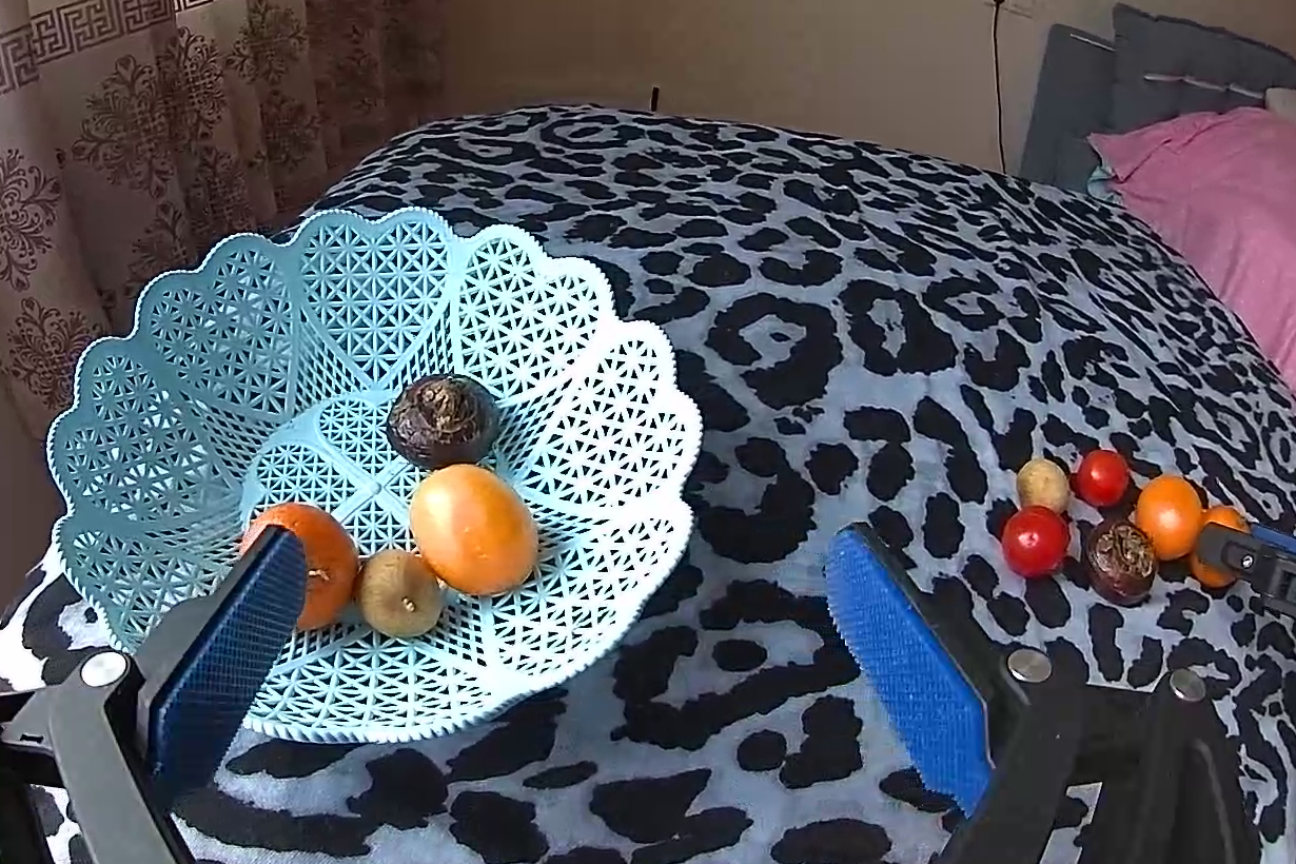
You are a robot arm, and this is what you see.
Which side of the frame, right or left, holds the dark brown fruit seen at (442,423)?
=> Left.
Starting at the red tomato seen at (1033,536) in the picture, which horizontal direction leads toward the orange-coloured fruit seen at (476,536), right or left?
=> Left.
If this photo were rotated 180 degrees, which side of the orange-coloured fruit seen at (476,536) would the red tomato seen at (1033,536) be on: left or right?
=> Left.
